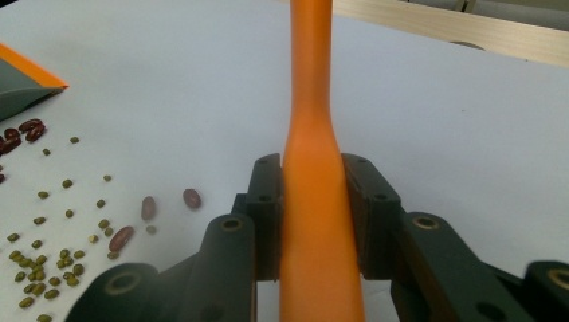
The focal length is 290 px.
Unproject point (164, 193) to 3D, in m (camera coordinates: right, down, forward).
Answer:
(-0.075, 0.021, 0.183)

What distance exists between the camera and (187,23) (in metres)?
0.319

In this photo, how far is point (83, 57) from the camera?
0.295m

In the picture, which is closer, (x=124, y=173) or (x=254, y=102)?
(x=124, y=173)

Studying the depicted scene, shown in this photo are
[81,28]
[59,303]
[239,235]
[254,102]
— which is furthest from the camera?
[81,28]

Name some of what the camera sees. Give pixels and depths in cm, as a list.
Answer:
- dustpan (20, 90): 23.7 cm

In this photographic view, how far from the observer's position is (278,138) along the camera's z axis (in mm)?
204

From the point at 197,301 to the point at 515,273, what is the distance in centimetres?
15.6

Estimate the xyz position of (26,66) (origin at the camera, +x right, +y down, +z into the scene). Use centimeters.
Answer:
(-25.2, -9.2, 28.3)

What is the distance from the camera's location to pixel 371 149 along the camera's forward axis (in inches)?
7.55

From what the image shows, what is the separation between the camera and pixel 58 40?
0.321m

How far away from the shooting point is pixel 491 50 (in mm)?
273

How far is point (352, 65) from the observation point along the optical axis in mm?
249

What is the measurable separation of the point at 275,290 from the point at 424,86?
0.609ft

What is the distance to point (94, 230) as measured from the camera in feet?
0.563

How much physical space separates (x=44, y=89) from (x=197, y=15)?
0.169 m

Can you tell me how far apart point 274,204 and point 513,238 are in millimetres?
144

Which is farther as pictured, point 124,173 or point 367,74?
point 367,74
